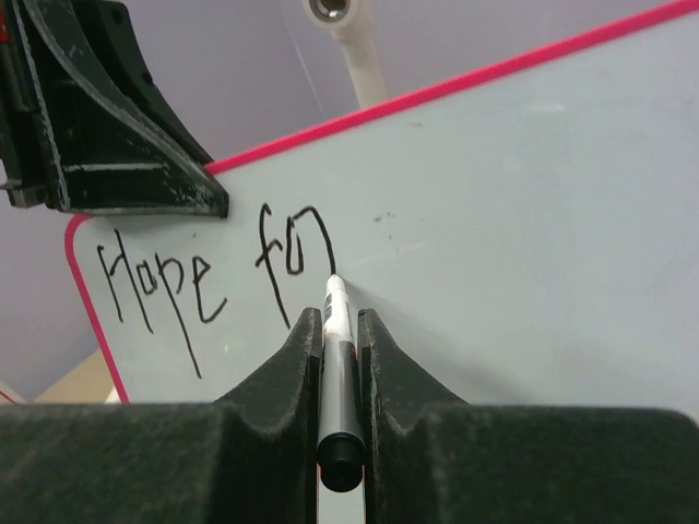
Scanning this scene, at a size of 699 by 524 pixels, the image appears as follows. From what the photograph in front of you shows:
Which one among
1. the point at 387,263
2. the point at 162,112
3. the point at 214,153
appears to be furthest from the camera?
the point at 214,153

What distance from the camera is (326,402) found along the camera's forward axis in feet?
0.34

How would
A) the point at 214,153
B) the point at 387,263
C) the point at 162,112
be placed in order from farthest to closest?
1. the point at 214,153
2. the point at 162,112
3. the point at 387,263

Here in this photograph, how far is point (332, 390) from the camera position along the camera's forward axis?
0.11 metres

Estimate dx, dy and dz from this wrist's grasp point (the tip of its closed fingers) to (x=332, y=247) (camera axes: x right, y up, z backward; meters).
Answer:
(-0.005, 0.035, -0.075)

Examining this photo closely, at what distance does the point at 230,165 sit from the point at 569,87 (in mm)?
153

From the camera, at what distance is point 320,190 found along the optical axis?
220mm

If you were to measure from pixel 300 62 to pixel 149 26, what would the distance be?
0.25 metres

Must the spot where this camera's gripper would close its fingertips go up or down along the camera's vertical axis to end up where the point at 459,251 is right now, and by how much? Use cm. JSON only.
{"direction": "up", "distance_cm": 3.3}

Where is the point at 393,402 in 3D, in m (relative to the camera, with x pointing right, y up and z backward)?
(0.008, -0.026, -0.088)

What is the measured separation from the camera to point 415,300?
0.21 metres

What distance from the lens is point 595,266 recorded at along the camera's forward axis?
18.5 centimetres

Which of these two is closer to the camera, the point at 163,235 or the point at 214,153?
the point at 163,235

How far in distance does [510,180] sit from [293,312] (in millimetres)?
119

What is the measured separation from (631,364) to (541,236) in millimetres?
61

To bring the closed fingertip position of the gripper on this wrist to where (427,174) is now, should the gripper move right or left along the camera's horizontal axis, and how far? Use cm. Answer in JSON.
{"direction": "right", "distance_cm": 3.6}

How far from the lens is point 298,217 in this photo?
0.743 ft

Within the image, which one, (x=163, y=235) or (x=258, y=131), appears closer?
(x=163, y=235)

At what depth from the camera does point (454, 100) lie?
194 millimetres

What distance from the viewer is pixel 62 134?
22.5cm

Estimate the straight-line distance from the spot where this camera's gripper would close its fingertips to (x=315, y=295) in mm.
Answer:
85

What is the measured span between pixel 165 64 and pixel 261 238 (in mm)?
561

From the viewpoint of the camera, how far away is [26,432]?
0.03 m

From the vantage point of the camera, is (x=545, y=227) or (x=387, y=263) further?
(x=387, y=263)

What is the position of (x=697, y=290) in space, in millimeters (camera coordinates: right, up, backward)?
(128, -11, -173)

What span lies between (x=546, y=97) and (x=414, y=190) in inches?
2.45

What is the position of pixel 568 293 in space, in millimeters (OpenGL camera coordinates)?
(88, -13, -190)
